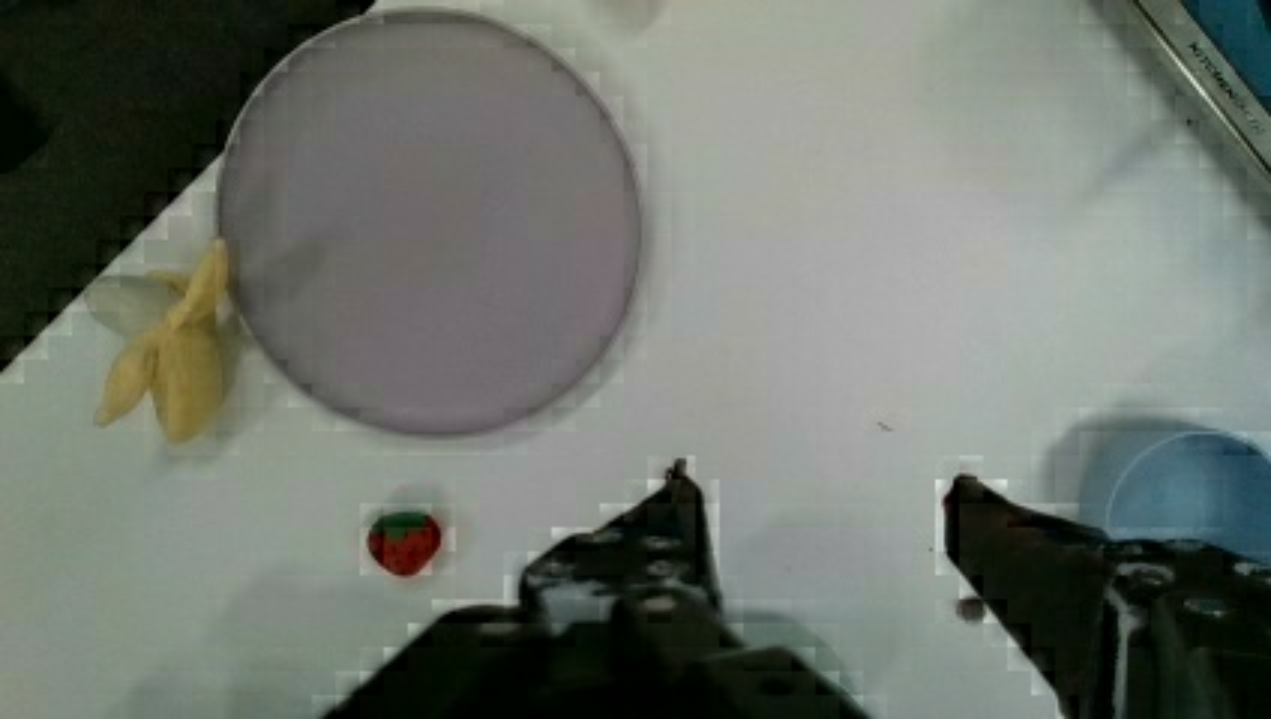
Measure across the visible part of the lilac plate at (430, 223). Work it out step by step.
Physical size ≈ 23.8 cm
Edges: (220, 221), (639, 221)
Size in pixels = 639 - 220 = 419 px
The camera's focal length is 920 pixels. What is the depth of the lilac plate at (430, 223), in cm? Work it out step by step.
Distance from the camera = focal length · physical size / size in pixels = 920 · 23.8 / 419 = 52.3 cm
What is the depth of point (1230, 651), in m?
0.098
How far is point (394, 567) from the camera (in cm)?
53.4
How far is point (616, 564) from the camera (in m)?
0.123
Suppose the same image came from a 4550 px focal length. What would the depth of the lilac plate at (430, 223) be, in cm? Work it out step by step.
Distance from the camera = focal length · physical size / size in pixels = 4550 · 23.8 / 419 = 258.4 cm
